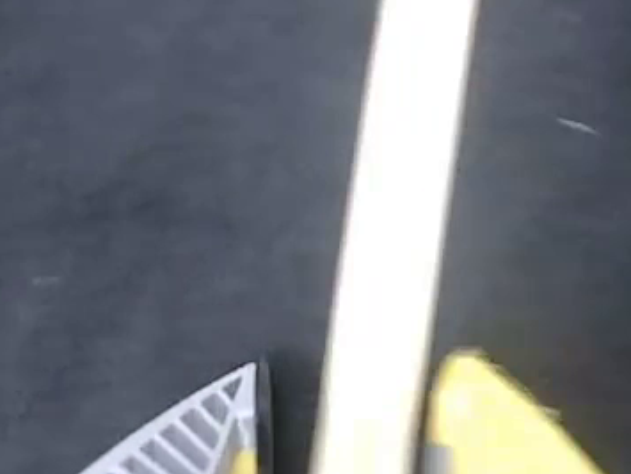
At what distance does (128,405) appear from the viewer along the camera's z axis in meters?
0.13

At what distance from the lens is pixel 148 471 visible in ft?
0.33

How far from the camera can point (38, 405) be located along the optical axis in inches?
5.18

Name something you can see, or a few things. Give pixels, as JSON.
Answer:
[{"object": "pale chopstick", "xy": [400, 206]}]

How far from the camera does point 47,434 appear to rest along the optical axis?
0.431 ft

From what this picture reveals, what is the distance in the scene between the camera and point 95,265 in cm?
13.2

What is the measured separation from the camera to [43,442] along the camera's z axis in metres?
0.13

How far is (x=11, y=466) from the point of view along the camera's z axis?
0.13 metres

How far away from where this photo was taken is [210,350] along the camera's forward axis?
0.434 feet
